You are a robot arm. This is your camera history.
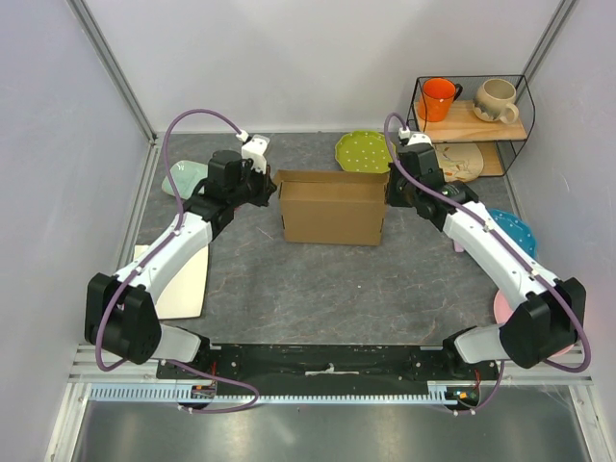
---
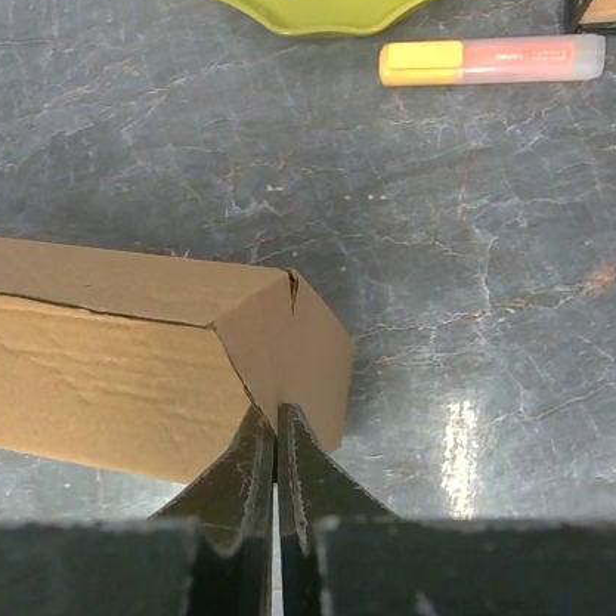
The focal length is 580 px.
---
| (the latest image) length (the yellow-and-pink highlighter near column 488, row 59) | 11.8 cm. |
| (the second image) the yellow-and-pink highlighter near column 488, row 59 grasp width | 2.3 cm. |
